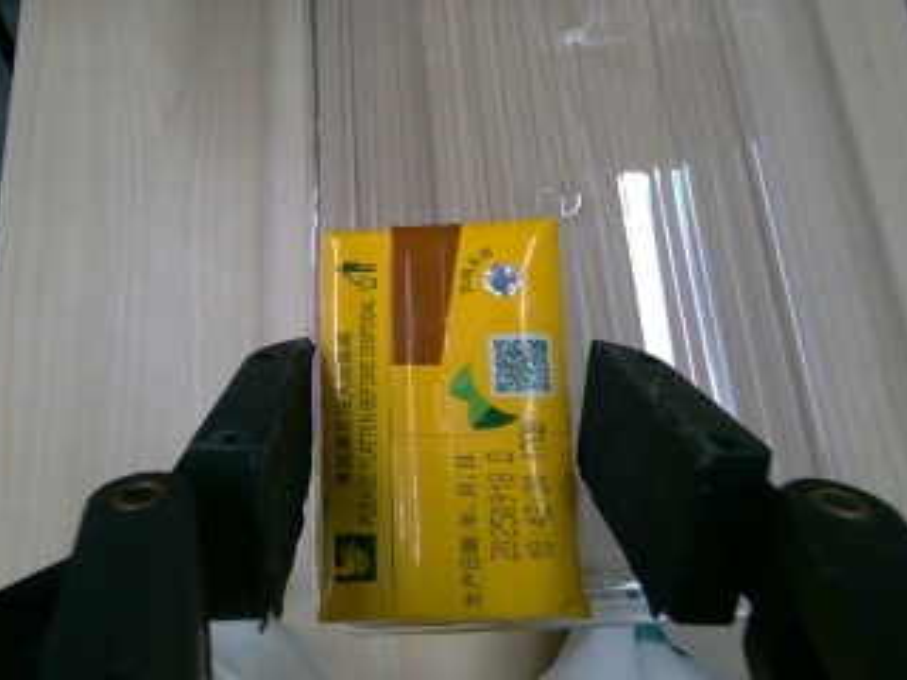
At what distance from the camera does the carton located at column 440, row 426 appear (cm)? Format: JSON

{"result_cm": 8.2}

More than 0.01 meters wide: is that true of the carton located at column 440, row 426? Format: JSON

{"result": true}

